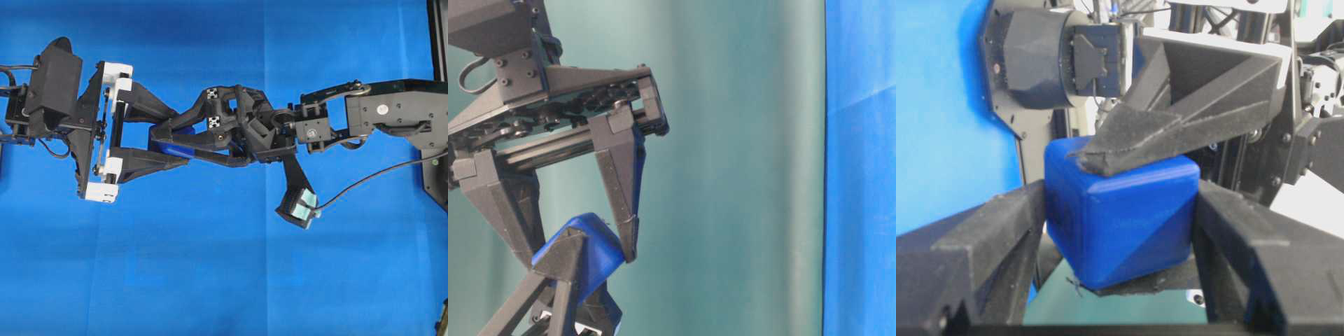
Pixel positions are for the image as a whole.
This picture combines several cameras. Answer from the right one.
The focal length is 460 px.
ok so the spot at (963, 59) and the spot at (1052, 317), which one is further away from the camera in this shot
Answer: The spot at (1052, 317).
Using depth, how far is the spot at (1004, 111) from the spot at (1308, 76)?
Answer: Around 37.6 centimeters.
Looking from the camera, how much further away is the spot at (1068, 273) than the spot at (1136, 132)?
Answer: Around 60.7 centimeters.
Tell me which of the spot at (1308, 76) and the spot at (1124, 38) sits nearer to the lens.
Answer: The spot at (1308, 76).
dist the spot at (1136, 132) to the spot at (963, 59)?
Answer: Around 40.3 centimeters.
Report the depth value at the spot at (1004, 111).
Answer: Around 54.5 centimeters.
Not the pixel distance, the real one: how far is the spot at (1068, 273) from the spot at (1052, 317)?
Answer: Around 9.3 centimeters.
